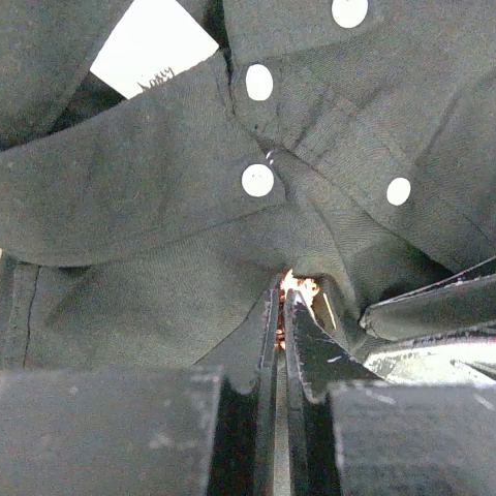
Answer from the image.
Distance the end effector must still advance to draw even with the cloth located at (x=134, y=240), in meters? Digits only.
0.009
Is the pointing axis of your fingers within 0.02 m of the cloth located at (x=134, y=240)?
no
